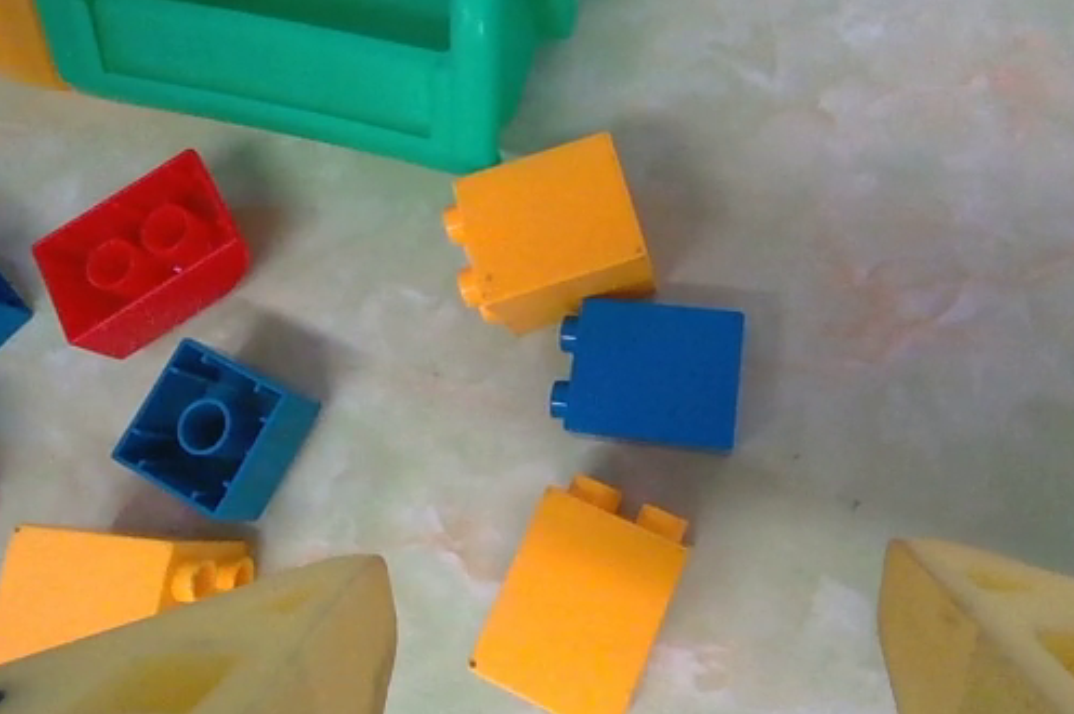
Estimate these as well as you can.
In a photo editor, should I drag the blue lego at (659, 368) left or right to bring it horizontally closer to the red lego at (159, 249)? left
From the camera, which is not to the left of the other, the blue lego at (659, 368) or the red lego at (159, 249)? the blue lego
